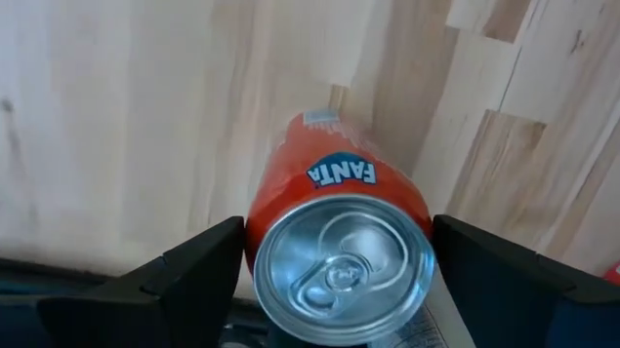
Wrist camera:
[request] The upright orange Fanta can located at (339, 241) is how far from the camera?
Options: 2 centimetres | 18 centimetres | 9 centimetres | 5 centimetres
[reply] 9 centimetres
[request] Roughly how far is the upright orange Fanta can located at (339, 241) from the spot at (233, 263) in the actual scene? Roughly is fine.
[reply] 3 centimetres
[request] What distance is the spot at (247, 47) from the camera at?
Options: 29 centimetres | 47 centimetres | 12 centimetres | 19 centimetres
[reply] 19 centimetres
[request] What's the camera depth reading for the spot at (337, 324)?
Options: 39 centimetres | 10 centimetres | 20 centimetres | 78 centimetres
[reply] 10 centimetres
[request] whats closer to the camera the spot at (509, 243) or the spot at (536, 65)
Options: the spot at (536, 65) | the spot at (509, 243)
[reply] the spot at (509, 243)
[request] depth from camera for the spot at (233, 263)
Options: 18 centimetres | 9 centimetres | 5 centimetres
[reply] 9 centimetres
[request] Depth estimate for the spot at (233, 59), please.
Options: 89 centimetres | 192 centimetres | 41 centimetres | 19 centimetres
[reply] 19 centimetres
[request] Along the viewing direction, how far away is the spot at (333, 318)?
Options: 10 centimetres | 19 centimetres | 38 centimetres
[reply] 10 centimetres
